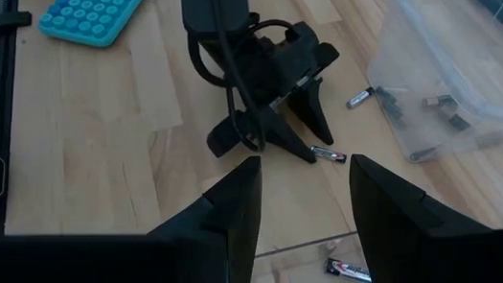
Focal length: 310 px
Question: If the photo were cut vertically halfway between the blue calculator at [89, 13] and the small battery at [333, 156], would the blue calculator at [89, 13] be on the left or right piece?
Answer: left

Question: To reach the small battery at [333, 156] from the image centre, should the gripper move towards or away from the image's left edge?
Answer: away from

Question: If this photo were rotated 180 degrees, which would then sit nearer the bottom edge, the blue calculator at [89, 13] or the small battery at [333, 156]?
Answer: the blue calculator

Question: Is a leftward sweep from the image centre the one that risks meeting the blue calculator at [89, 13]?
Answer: yes

